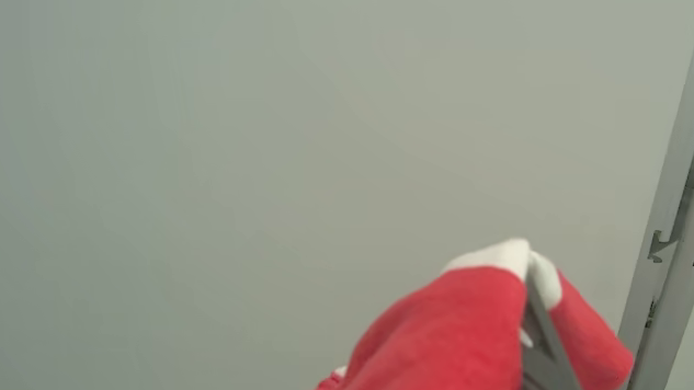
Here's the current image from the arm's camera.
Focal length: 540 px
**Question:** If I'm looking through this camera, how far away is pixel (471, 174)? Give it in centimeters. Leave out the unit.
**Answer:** 57

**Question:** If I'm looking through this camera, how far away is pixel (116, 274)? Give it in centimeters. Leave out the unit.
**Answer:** 67

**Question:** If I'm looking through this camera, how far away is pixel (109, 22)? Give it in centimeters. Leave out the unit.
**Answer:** 59

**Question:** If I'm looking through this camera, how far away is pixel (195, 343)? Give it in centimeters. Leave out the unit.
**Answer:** 67

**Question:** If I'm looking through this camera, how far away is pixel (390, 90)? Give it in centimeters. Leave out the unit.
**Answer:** 56

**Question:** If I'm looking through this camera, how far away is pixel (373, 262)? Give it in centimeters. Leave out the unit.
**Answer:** 61

